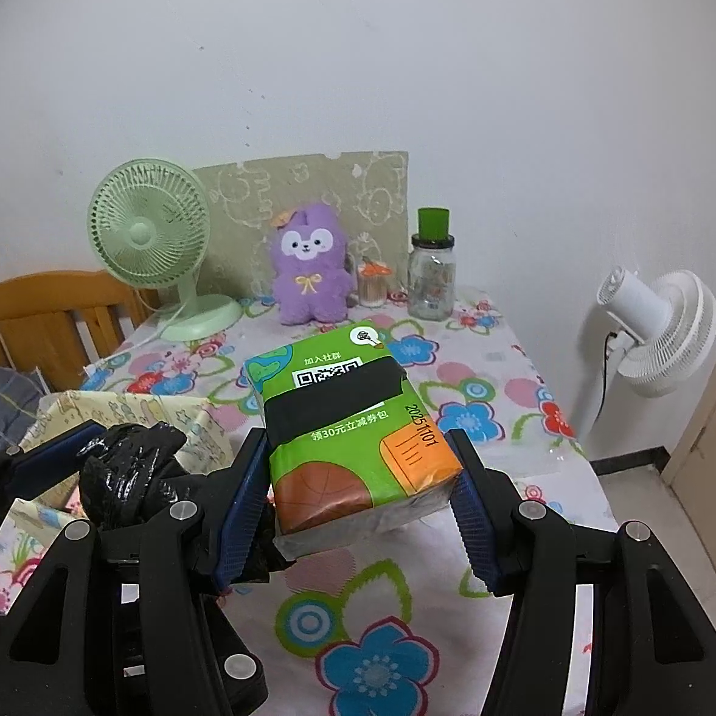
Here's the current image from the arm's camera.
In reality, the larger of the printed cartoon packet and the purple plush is the purple plush.
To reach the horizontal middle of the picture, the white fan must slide left.
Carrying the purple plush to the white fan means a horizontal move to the right in the frame.
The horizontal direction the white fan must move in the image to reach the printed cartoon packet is left.
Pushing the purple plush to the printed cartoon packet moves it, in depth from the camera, closer
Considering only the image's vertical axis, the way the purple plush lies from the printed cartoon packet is up.
